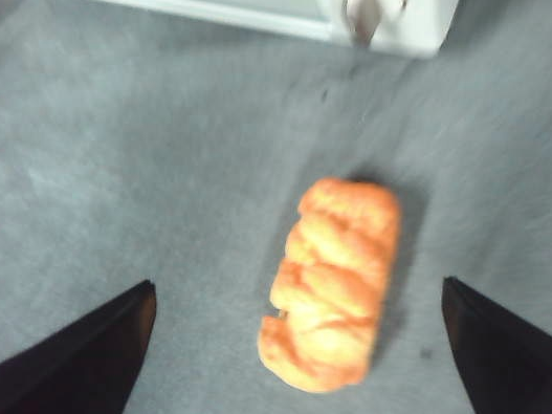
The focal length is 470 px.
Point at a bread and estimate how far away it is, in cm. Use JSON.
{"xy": [330, 282], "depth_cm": 23.2}
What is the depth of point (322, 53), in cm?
31.8
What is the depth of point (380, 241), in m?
0.24
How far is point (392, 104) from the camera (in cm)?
29.3
